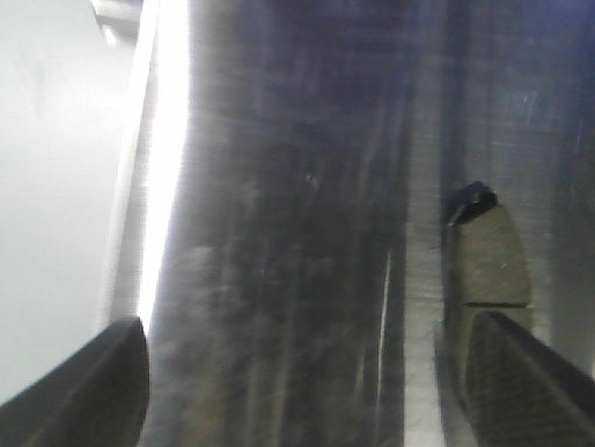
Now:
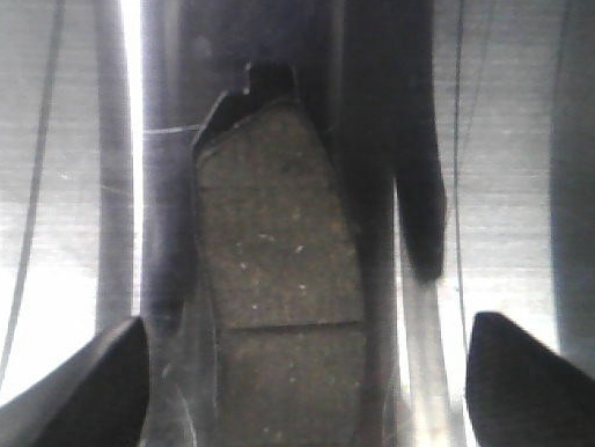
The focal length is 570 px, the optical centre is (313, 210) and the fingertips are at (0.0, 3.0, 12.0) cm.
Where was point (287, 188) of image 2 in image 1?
[499, 238]
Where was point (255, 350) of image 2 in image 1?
[482, 313]
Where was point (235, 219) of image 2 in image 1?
[476, 250]
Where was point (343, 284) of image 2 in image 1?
[522, 284]
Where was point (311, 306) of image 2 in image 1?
[507, 294]
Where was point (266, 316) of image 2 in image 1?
[487, 298]
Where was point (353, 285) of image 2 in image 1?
[526, 285]
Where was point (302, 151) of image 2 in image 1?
[506, 223]
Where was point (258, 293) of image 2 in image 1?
[484, 286]
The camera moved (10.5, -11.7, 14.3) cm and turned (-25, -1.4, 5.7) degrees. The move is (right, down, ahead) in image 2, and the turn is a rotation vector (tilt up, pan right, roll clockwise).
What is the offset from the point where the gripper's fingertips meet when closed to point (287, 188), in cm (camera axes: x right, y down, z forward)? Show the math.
In image 1: (499, 238)
Lens distortion: small
Corrected for the turn = (499, 238) rotated by (25, 1.4, -5.7) degrees = (520, -45)
Parallax in x = 520 - 287 = 233 px
Pixels from centre = 520 - 313 = 207 px
Depth = (focal length · move right - pixels from centre · move ahead) / parallax = (570 · 10.5 - 207 · 14.3) / 233 = (5985 - 2960.1) / 233 = 3024.9 / 233 = 13.0 cm
Right of the camera = (x - centre x) · depth / focal length = (287 - 313) · 13.0 / 570 = -0.6 cm
Down from the camera = (y - centre y) · depth / focal length = (188 - 210) · 13.0 / 570 = -0.5 cm
Offset = (right, down, depth) - fingertips = (-0.6, -0.5, 13.0) - (0.0, 3.0, 12.0) = (-0.6, -3.5, 1.0) cm
Would closing now pinch that exact spot? no
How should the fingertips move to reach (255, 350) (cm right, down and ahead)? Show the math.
In image 1: (482, 313)
Lens distortion: small
Corrected for the turn = (482, 313) rotated by (25, 1.4, -5.7) degrees = (499, 41)
Parallax in y = 41 - 350 = -309 px
Pixels from centre = 41 - 210 = -169 px
Depth = (focal length · move down - pixels from centre · move ahead) / parallax = (570 · (-11.7) - (-169) · 14.3) / (-309) = (-6669 - (-2416.7)) / (-309) = -4252.3 / (-309) = 13.8 cm
Right of the camera = (x - centre x) · depth / focal length = (255 - 313) · 13.8 / 570 = -1.4 cm
Down from the camera = (y - centre y) · depth / focal length = (350 - 210) · 13.8 / 570 = 3.4 cm
Offset = (right, down, depth) - fingertips = (-1.4, 3.4, 13.8) - (0.0, 3.0, 12.0) = (-1.4, 0.4, 1.8) cm
Would closing now pinch that exact spot? no
